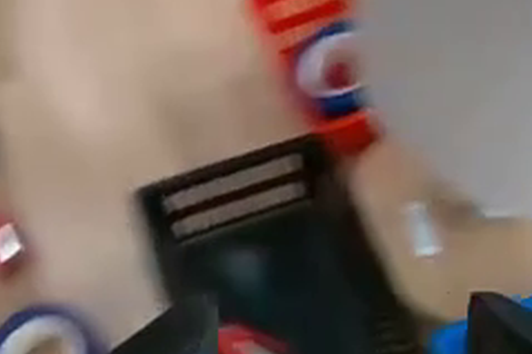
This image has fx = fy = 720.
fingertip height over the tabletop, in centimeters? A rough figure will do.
About 29 cm
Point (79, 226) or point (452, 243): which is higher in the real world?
Point (452, 243)
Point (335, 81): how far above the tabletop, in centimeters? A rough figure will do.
About 3 cm
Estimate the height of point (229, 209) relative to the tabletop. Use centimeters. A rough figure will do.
About 2 cm
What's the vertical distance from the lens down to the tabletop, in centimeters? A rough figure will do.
About 39 cm
